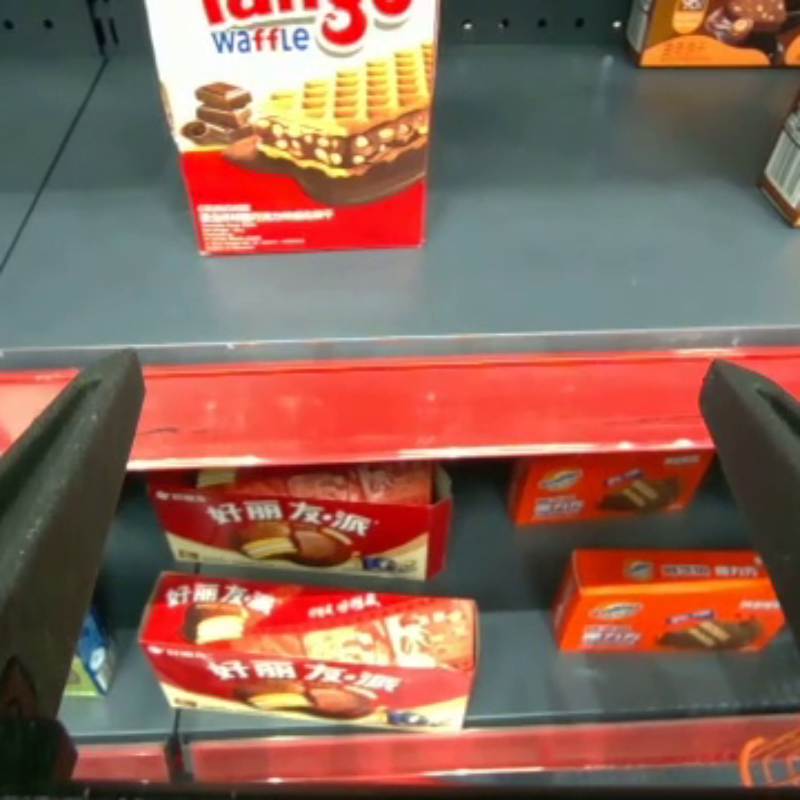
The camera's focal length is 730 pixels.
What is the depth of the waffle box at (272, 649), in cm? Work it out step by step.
True span ≈ 22.6 cm
Opposite edges: (140, 638), (474, 668)
Span in the image = √((474 − 140)² + (668 − 638)²) = 335 px
Distance from the camera = focal length × true span / span in the image = 730 × 22.6 / 335 = 49.2 cm
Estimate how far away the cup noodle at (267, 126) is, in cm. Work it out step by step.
True span ≈ 9.2 cm
Opposite edges: (170, 126), (430, 126)
Span in the image = 430 − 170 = 260 px
Distance from the camera = focal length × true span / span in the image = 730 × 9.2 / 260 = 25.8 cm
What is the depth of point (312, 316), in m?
0.268
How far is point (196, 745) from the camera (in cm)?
54.4
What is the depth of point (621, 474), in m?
0.631
